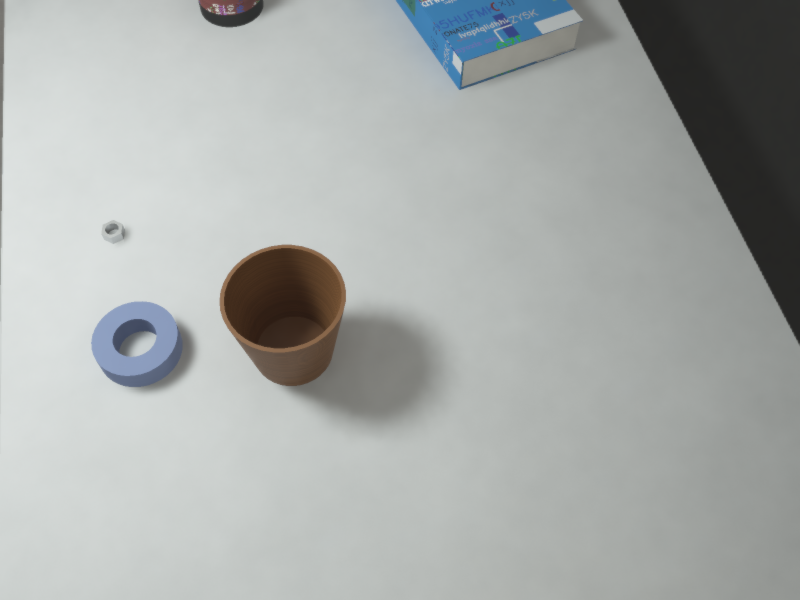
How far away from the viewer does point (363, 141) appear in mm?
764

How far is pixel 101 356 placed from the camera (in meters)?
0.629

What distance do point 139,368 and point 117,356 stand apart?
2.0 centimetres

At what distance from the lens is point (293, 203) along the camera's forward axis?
0.727 m

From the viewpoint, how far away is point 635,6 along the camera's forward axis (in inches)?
43.49

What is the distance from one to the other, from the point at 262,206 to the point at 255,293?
0.400 feet

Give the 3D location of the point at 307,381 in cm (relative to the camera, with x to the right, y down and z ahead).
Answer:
(-6.8, 6.0, 63.7)

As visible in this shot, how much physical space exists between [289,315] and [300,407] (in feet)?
0.248

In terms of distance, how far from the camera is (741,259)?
0.704 metres

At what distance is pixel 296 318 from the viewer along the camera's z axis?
665mm

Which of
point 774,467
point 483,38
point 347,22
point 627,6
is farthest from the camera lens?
point 627,6

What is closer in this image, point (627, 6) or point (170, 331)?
point (170, 331)

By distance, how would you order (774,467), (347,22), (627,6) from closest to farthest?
(774,467), (347,22), (627,6)

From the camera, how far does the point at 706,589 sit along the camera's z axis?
0.568m

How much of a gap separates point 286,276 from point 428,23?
317mm

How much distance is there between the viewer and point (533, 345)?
66.0 centimetres

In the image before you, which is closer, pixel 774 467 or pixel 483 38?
pixel 774 467

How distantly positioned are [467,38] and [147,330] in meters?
0.385

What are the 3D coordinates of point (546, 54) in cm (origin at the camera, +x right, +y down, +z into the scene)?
(13.9, -23.3, 81.7)

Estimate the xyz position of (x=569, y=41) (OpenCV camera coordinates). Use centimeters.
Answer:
(16.1, -24.5, 81.7)

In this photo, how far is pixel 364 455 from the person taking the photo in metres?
0.612

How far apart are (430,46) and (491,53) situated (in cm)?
7.1
